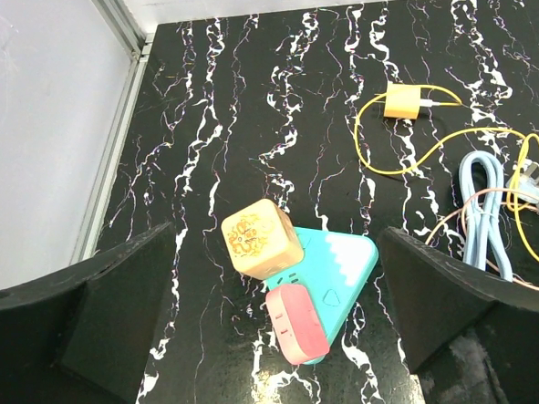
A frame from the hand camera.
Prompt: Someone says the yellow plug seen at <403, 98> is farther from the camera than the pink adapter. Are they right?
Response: yes

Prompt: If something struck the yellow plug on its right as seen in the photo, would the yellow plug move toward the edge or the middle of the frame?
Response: the middle

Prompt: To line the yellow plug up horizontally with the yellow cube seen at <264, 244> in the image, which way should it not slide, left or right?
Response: right

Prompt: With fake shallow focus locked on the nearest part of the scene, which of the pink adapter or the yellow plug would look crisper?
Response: the pink adapter

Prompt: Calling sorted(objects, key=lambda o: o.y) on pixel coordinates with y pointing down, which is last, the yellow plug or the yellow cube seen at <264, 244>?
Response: the yellow cube

